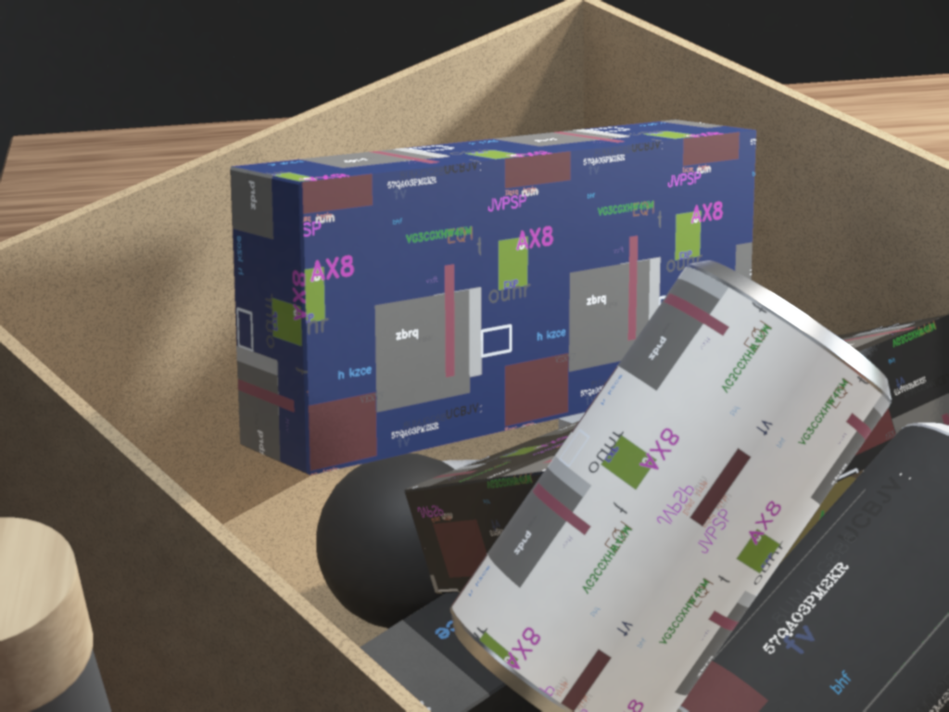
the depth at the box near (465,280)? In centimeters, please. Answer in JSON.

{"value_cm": 53.9}

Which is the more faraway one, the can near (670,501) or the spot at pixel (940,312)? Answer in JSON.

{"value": "spot at pixel (940,312)"}

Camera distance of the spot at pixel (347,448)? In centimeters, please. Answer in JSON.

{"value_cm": 52.3}

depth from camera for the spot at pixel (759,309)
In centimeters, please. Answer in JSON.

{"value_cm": 45.7}

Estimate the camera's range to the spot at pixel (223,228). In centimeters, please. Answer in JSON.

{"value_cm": 67.2}

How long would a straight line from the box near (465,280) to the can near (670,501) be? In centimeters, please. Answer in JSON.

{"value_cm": 11.5}

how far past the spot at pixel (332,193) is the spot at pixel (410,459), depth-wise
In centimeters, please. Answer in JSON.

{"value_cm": 16.6}

